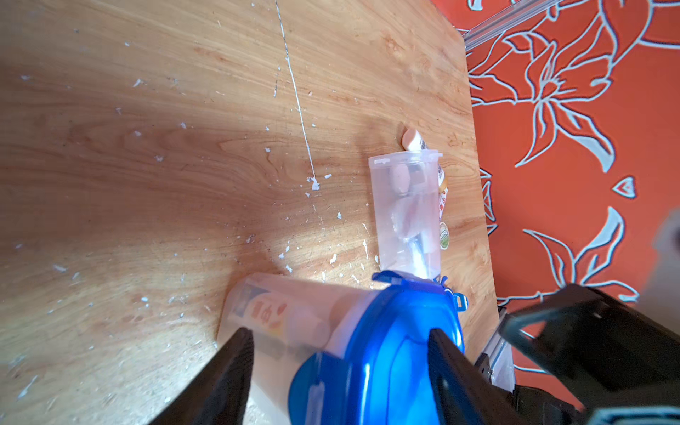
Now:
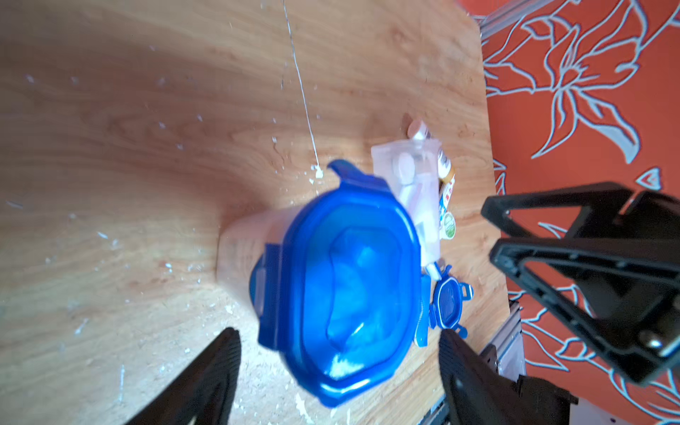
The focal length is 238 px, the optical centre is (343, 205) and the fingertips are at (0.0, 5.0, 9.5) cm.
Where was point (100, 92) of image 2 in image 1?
[60, 93]
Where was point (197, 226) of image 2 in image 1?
[179, 250]
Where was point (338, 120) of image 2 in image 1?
[334, 129]
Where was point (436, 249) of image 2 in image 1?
[433, 262]
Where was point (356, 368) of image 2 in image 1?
out of view
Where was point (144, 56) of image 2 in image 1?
[117, 53]
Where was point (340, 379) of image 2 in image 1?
out of view
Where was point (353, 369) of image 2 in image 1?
out of view
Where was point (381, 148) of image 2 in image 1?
[378, 159]
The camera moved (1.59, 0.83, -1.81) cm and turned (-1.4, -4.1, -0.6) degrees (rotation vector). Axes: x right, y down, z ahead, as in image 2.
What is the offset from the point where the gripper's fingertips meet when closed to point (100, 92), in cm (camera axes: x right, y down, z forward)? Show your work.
Same point in image 1: (60, 93)
Lens distortion: small
Without the rotation = (60, 93) rotated by (1.4, 4.1, 0.6) degrees = (96, 92)
Disparity in x = 96 − 100 = -4 px, too small to triangulate
Depth by eye ≈ 15.9 cm
Right of the camera ≈ -16.3 cm
Down from the camera ≈ -7.1 cm
From the fingertips = (right, down, depth) − fingertips = (-16.3, -7.1, 15.9) − (0.0, 5.0, 9.5) = (-16.3, -12.1, 6.4) cm
Would closing now pinch that exact spot? no
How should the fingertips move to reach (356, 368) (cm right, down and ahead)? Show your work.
Same point in image 1: out of view, so can't triangulate
Depth by eye ≈ 10.0 cm
Right of the camera ≈ 0.6 cm
Down from the camera ≈ 6.4 cm
From the fingertips = (right, down, depth) − fingertips = (0.6, 6.4, 10.0) − (0.0, 5.0, 9.5) = (0.6, 1.4, 0.5) cm
Would closing now pinch that exact spot? maybe
